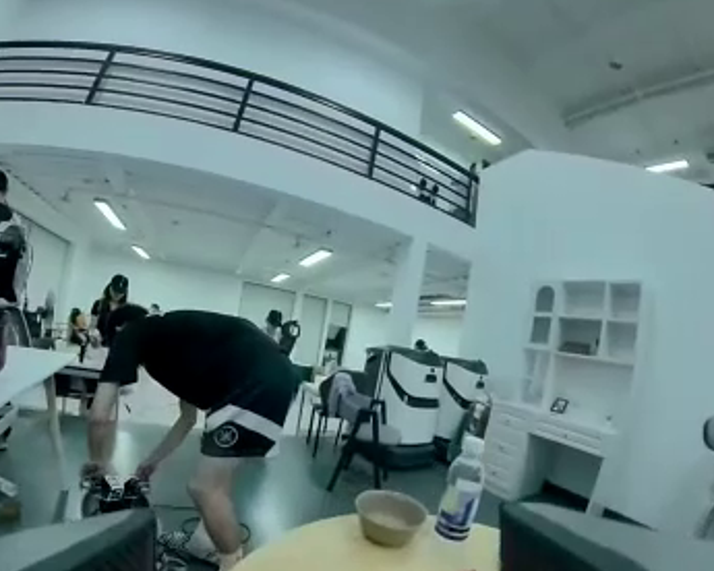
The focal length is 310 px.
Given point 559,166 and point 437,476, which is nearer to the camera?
point 437,476

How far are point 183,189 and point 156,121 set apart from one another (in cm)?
80.1

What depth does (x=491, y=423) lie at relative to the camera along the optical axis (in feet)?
7.823

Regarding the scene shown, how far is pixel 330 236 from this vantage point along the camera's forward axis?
161.61 inches

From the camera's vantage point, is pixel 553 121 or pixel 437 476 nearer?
pixel 437 476

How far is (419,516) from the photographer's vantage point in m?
0.395

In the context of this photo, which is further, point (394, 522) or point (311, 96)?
point (311, 96)

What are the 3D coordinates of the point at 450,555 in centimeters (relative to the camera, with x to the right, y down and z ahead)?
(15.0, 39.0, 34.5)

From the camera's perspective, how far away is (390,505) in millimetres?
428

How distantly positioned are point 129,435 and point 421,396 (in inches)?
102.62

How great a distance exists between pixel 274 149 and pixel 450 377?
9.446 ft

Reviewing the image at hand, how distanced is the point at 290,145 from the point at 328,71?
1.228m

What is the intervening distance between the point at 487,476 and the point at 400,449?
79.9 cm

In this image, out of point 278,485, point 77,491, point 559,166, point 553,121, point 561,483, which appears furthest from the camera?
point 553,121

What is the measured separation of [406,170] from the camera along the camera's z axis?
12.964 ft

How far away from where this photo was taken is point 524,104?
14.808ft

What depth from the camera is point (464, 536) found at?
379 millimetres

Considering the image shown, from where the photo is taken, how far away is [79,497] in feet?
3.249

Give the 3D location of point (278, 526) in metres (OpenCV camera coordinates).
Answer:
(-0.405, 1.248, 1.278)

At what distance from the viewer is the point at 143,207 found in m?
3.737

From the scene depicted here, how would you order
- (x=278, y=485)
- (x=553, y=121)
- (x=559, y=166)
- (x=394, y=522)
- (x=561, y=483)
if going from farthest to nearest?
1. (x=553, y=121)
2. (x=559, y=166)
3. (x=561, y=483)
4. (x=278, y=485)
5. (x=394, y=522)

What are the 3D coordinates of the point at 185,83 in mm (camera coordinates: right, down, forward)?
(-1713, -2211, 2866)

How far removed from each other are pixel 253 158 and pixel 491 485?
368.7cm
